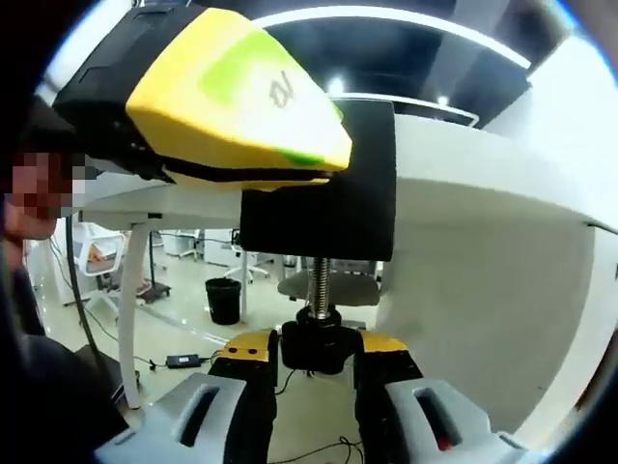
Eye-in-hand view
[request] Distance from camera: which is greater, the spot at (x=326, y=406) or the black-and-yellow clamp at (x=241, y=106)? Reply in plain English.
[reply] My answer is the spot at (x=326, y=406).
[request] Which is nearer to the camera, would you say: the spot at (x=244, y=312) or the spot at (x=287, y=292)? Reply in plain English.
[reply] The spot at (x=287, y=292) is closest.
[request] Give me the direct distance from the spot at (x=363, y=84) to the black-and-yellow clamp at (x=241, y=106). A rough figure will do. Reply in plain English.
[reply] Approximately 3536 mm.
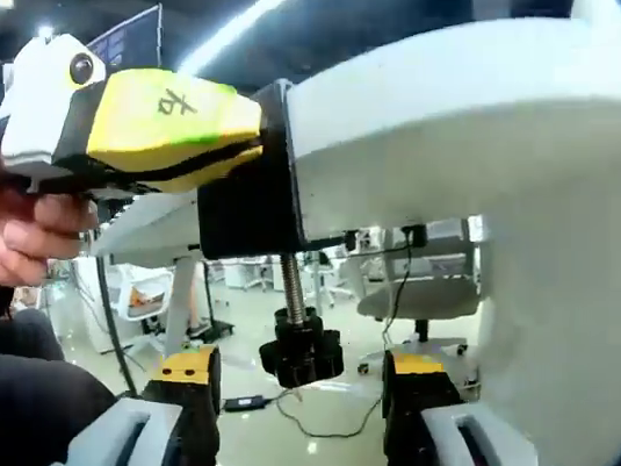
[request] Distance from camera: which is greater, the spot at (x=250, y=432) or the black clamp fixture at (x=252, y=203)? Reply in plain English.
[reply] My answer is the spot at (x=250, y=432).
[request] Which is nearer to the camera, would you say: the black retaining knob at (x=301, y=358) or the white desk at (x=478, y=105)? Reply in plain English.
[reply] The white desk is closest.
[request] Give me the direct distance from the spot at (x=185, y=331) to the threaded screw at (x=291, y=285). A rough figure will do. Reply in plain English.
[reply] Approximately 656 mm.
